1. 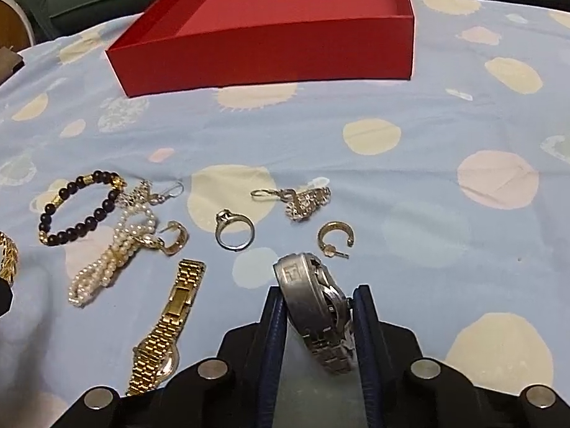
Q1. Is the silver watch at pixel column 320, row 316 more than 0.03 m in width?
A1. No

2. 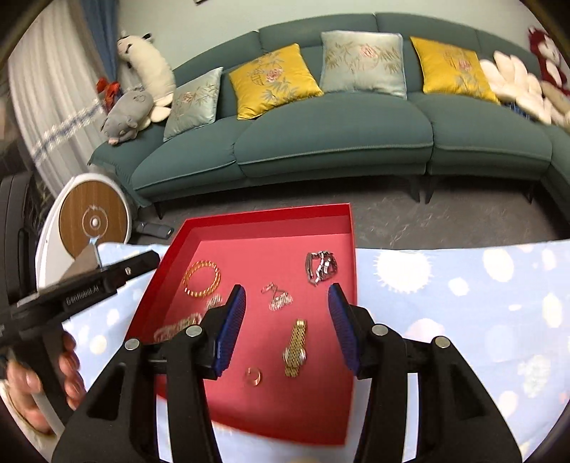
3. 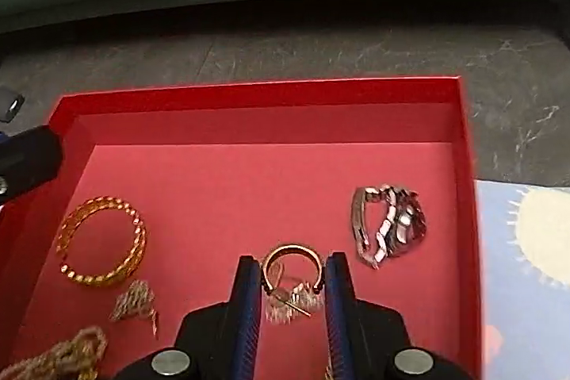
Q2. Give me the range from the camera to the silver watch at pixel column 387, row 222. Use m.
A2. 0.225 m

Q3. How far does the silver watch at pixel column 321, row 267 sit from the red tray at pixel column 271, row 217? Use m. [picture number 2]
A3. 0.092 m

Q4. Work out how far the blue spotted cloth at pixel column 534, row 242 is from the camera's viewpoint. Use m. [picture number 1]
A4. 0.166 m

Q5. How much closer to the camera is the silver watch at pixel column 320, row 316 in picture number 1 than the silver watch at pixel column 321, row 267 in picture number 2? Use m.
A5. 0.122 m

